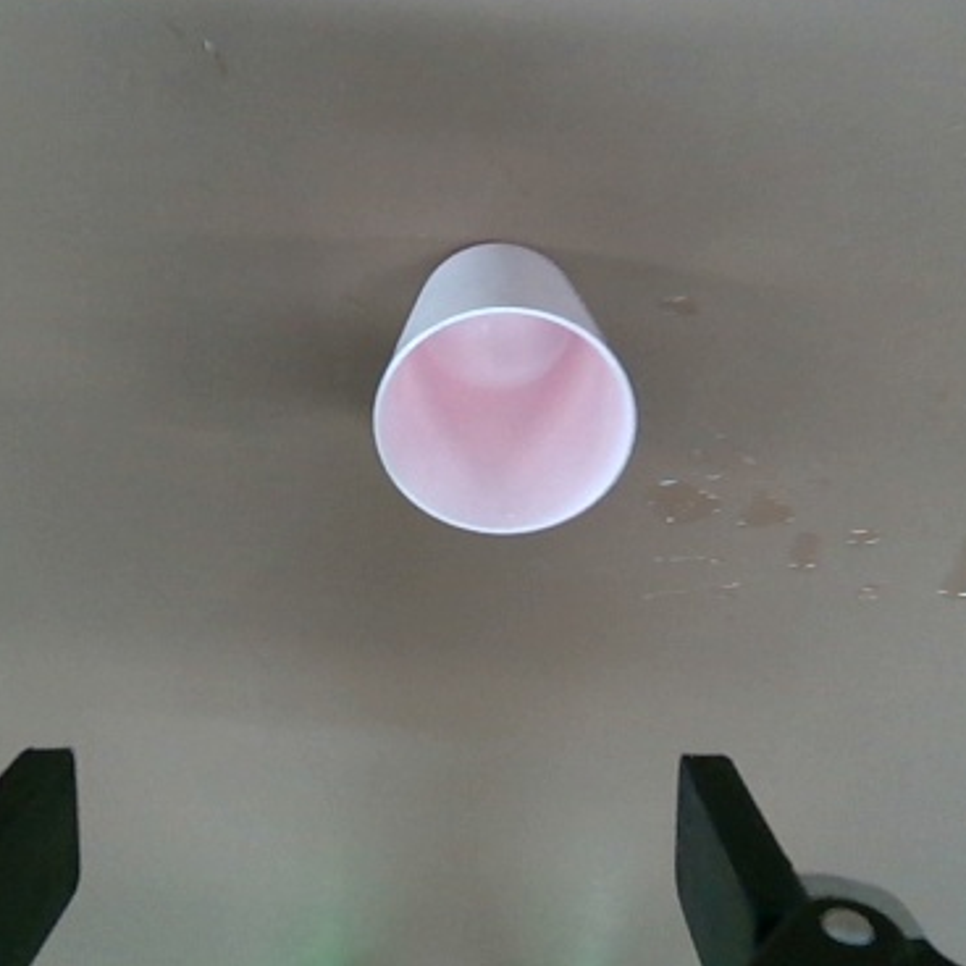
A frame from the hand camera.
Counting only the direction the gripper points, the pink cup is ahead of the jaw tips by 21.4 centimeters.
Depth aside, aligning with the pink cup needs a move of 1.9 centimeters to the right and 4.9 centimeters up.
